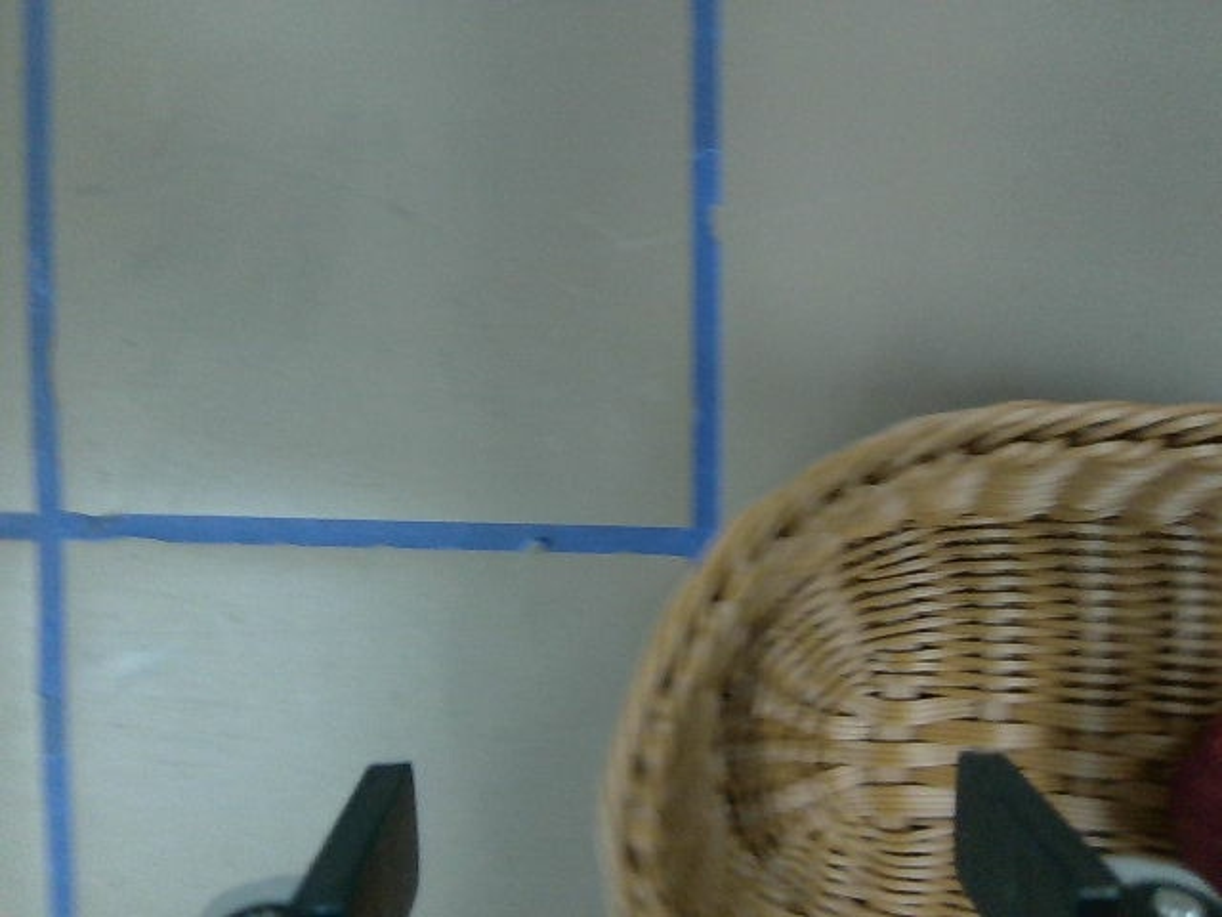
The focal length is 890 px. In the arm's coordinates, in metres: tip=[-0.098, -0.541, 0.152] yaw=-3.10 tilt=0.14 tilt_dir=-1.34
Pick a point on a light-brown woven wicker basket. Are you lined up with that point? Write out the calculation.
Light-brown woven wicker basket: pixel (995, 577)
Going straight down, the gripper lands at: (667, 677)
Offset right in the image ≈ 0.110 m
Offset up in the image ≈ 0.018 m
Image right, in the arm's axes = (cos(yaw), sin(yaw)) = (cos(-3.10), sin(-3.10)) = (-0.999, -0.042)
Image up, in the arm's axes = (-sin(yaw), cos(yaw)) = (0.042, -0.999)
Move = offset right × image right + offset up × image up = 0.110 × (-0.999, -0.042) + 0.018 × (0.042, -0.999) = (-0.109, -0.023) m
Target = tip + move = (-0.098, -0.541) + (-0.109, -0.023) = (-0.207, -0.564) m
Length of the move = √((-0.109)² + (-0.023)²) = 0.111 m
Lined up (within 0.02 m)? 0.111 ≥ 0.02, so no
